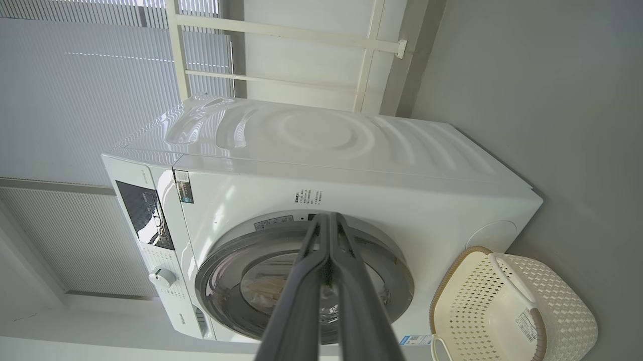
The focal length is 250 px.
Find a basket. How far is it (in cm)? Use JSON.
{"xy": [507, 305], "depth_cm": 54.5}
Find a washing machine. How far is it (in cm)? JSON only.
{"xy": [351, 165], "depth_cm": 46.8}
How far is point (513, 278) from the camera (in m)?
0.402
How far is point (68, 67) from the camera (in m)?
1.238
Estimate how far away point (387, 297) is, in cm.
54.4
